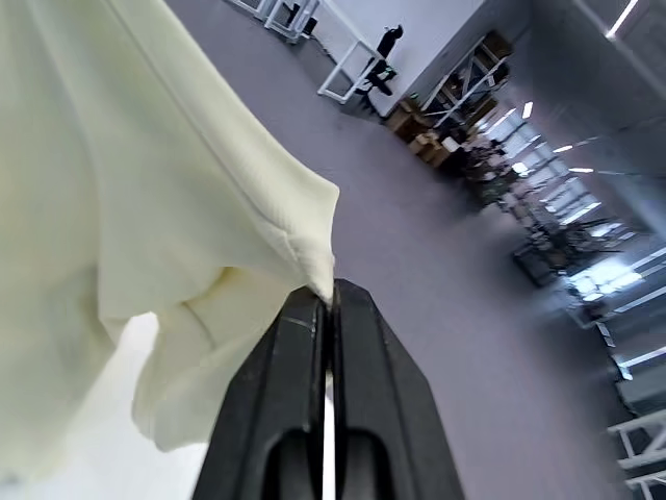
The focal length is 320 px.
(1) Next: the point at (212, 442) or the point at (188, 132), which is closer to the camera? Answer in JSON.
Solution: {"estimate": "point at (212, 442)"}
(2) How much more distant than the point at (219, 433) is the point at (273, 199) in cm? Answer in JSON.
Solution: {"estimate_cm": 3.1}
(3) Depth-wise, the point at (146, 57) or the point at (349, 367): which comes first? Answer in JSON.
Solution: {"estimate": "point at (349, 367)"}
